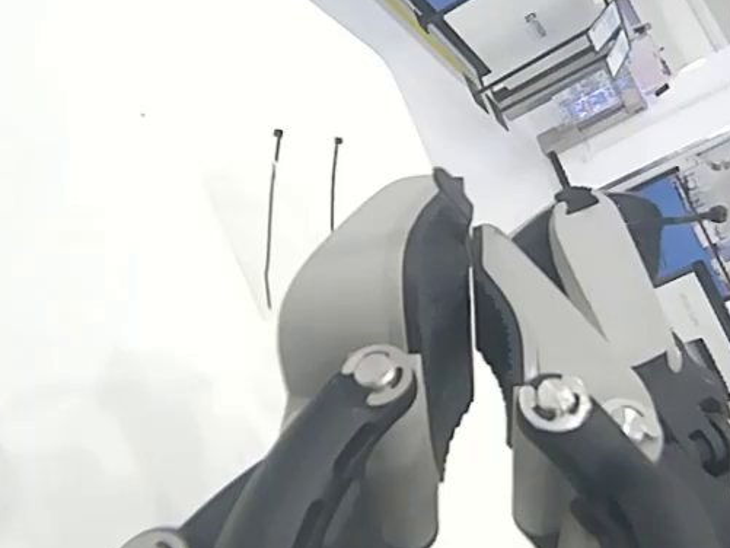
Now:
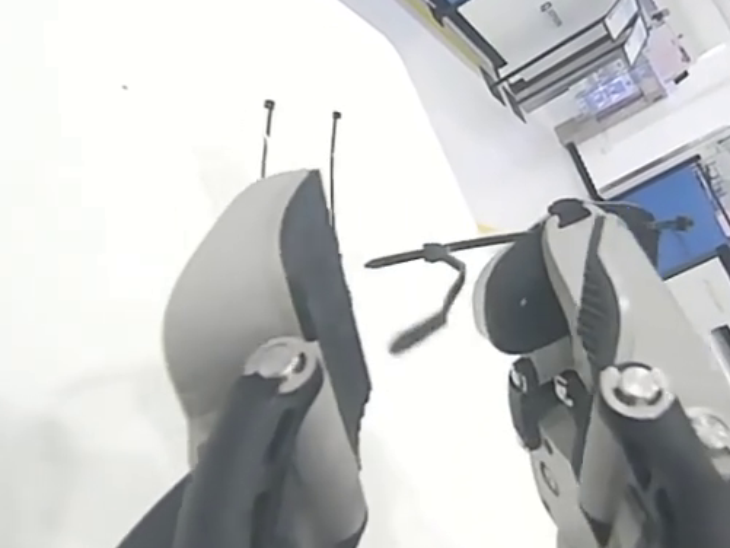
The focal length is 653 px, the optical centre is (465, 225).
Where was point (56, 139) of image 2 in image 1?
[72, 160]
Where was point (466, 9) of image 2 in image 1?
[452, 17]
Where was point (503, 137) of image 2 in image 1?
[486, 145]
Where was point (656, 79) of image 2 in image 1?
[637, 91]
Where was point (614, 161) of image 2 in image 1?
[594, 170]
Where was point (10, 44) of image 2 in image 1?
[31, 70]
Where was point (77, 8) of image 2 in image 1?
[90, 33]
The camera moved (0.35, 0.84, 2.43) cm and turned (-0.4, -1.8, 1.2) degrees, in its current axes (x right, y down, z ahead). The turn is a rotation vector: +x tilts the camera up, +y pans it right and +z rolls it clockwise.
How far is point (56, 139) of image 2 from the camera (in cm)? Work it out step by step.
In image 1: (72, 160)
Lens distortion: small
With the camera's turn undone = (72, 160) rotated by (0.4, 1.8, -1.2) degrees = (98, 165)
Shift in x = 98 - 56 = 42 px
Pixels from centre = 98 - 465 = -367 px
Depth = (focal length · move right - pixels from centre · move ahead) / shift = (653 · 0.35 - (-367) · 2.43) / 42 = (228.55 - (-891.81)) / 42 = 1120.36 / 42 = 26.7 cm
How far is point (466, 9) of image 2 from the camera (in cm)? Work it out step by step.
In image 1: (452, 17)
Lens distortion: small
With the camera's turn undone = (452, 17) rotated by (0.4, 1.8, -1.2) degrees = (468, 12)
Shift in y = 12 - 9 = 3 px, too small to triangulate
Depth by eye ≈ 368.0 cm
